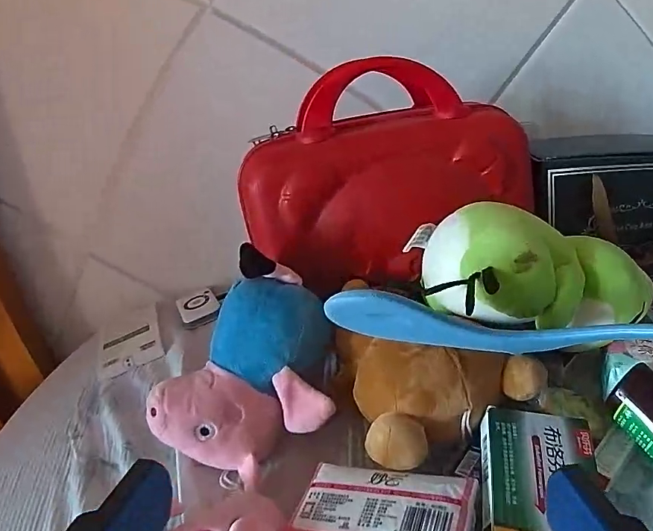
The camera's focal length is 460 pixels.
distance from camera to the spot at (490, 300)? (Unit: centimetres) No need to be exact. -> 29 centimetres
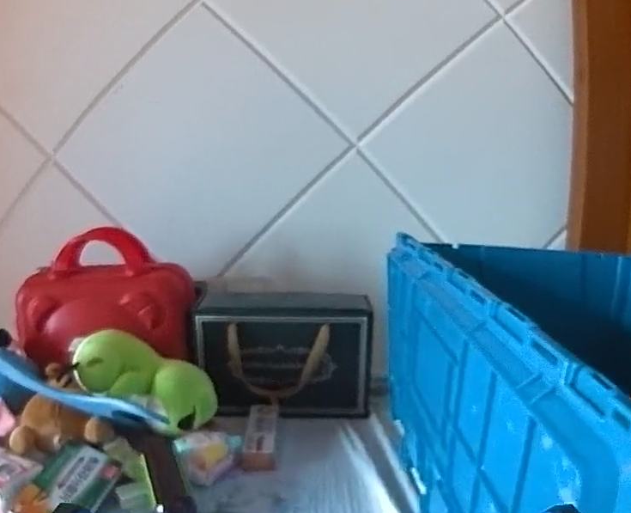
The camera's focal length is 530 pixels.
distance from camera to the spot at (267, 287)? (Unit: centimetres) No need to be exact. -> 102 centimetres
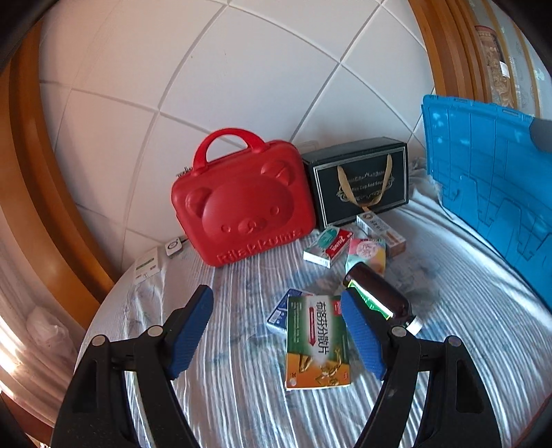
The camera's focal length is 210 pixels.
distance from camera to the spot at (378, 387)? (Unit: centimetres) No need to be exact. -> 20 centimetres
